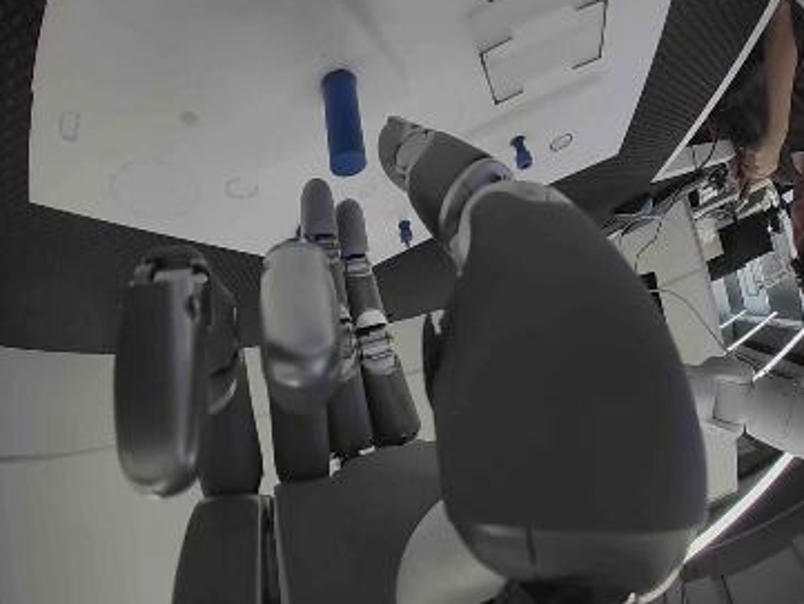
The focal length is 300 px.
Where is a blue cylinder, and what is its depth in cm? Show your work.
Location: (337, 88)
Edge pixels: (338, 72), (349, 174)
Size in pixels = √((349 - 338)² + (174 - 72)²) = 103 px
Physical size ≈ 4.1 cm
Distance from the camera = focal length · physical size / size in pixels = 300 · 4.1 / 103 = 11.9 cm
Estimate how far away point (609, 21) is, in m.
0.135
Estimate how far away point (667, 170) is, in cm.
45.5
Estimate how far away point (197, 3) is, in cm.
7.5
